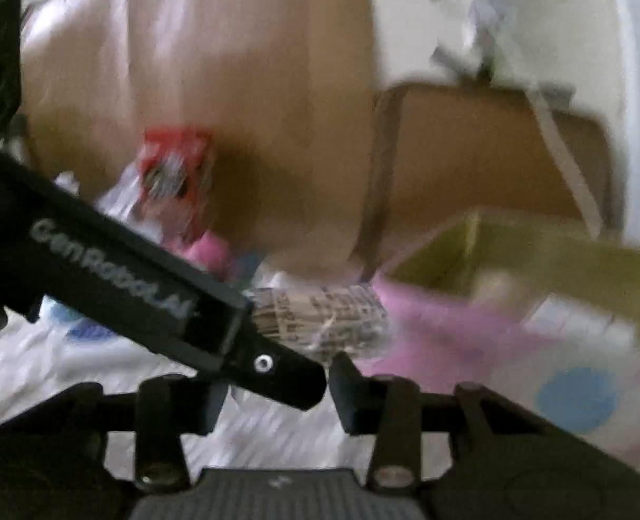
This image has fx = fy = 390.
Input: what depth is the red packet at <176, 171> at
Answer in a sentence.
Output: The camera is separated from the red packet at <176, 171> by 495mm.
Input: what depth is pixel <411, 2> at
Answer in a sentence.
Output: The camera is separated from pixel <411, 2> by 468mm.
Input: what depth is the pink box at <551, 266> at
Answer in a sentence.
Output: The camera is separated from the pink box at <551, 266> by 433mm.
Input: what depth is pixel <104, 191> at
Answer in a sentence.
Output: The camera is separated from pixel <104, 191> by 655mm.
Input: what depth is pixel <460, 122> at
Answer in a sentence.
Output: The camera is separated from pixel <460, 122> by 484mm.
